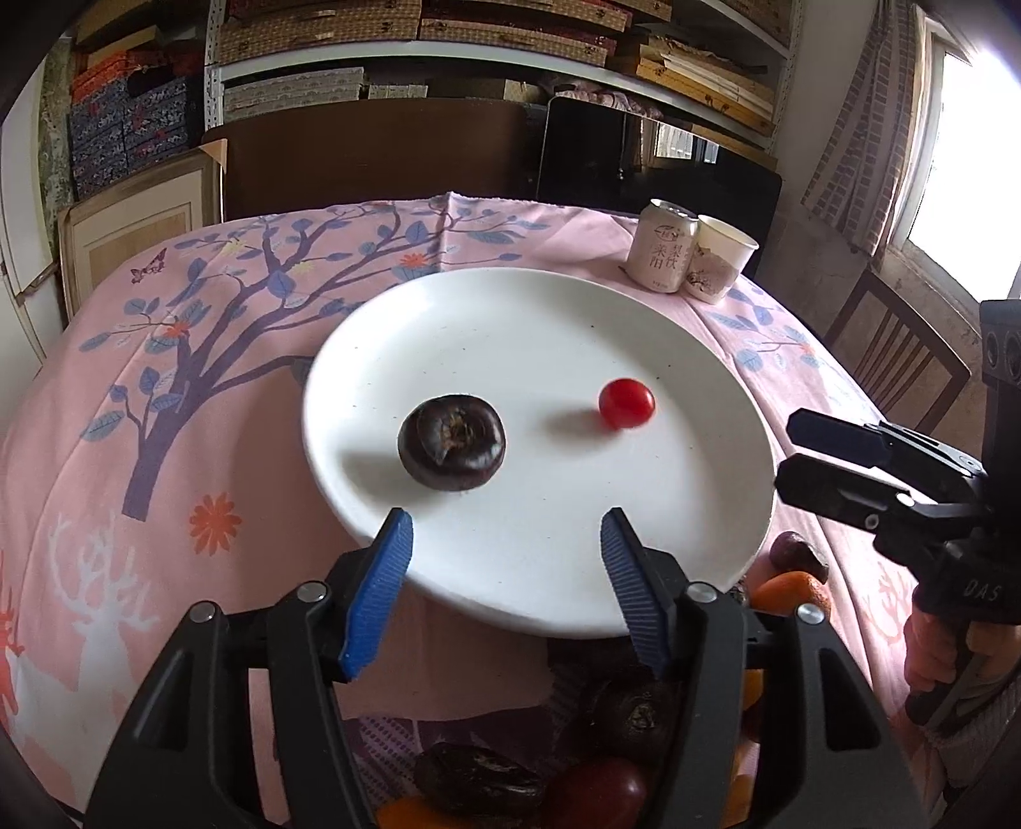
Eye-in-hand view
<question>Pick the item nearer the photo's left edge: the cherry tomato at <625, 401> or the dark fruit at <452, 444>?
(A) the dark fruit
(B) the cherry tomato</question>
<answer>(A)</answer>
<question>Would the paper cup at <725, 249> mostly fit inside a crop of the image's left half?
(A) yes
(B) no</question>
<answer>(B)</answer>
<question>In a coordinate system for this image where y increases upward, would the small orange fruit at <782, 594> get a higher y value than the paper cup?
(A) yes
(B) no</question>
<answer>(B)</answer>
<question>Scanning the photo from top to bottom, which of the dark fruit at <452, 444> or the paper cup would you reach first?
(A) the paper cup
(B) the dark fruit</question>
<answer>(A)</answer>
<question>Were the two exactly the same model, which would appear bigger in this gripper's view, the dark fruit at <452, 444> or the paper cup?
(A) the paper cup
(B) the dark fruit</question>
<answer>(B)</answer>
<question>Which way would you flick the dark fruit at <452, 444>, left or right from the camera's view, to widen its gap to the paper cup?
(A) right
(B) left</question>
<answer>(B)</answer>
